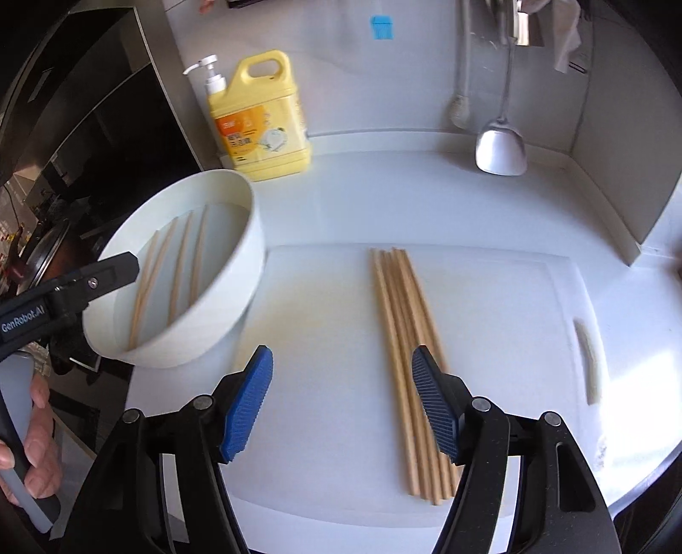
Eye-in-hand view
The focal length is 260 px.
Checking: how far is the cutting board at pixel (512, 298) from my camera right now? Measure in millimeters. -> I'd say 229 millimeters.
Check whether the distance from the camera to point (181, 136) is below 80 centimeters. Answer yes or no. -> Yes.
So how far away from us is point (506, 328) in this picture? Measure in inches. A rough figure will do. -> Maybe 8 inches.
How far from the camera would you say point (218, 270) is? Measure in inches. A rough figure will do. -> About 11 inches from the camera.
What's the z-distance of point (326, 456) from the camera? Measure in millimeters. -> Somewhere near 179 millimeters.
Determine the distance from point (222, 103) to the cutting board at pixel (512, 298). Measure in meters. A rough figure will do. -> It comes to 0.46 meters.
